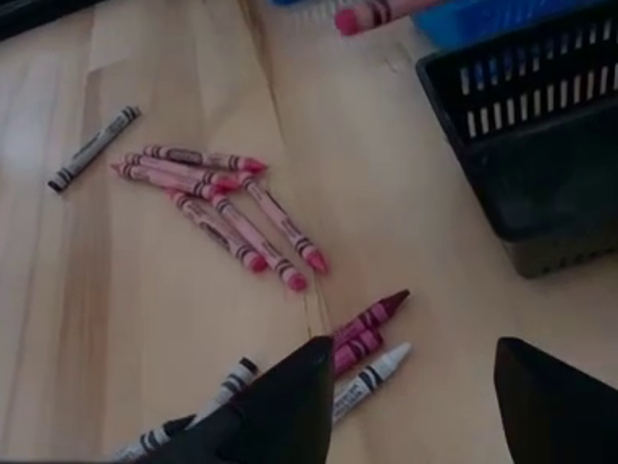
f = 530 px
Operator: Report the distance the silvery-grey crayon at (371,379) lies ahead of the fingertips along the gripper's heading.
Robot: 86 mm
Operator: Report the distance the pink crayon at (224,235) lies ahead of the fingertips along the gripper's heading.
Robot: 165 mm
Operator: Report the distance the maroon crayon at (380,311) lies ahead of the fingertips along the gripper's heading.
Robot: 110 mm
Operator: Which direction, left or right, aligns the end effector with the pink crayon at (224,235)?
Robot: left
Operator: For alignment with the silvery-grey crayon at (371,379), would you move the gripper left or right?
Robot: left
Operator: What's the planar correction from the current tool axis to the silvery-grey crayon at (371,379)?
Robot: 11 mm left, 56 mm down
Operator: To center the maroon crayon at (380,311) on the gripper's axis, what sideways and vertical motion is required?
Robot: 7 mm left, 37 mm down
